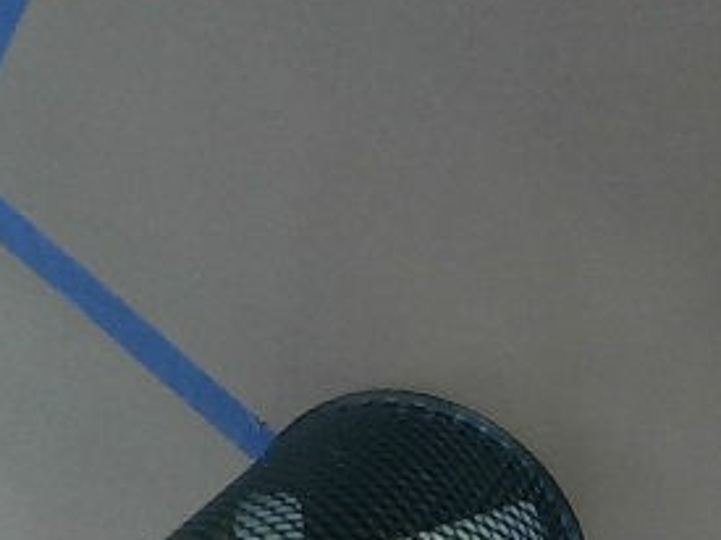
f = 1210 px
Tell me the distance between the camera and pixel (294, 242).
A. 4.4 in B. 16.0 in C. 6.8 in D. 10.4 in
D. 10.4 in
Depth to pixel (310, 305), please.
A. 6.5 in B. 10.5 in
B. 10.5 in
Find the depth of pixel (483, 239).
A. 9.8 in B. 1.4 in C. 5.1 in D. 2.6 in
A. 9.8 in
I need the actual distance from pixel (310, 305) to pixel (253, 51), not the on-screen one.
A. 3.6 in B. 2.2 in
B. 2.2 in
Depth estimate for pixel (253, 51), please.
A. 24.9 in B. 15.9 in C. 10.1 in
C. 10.1 in
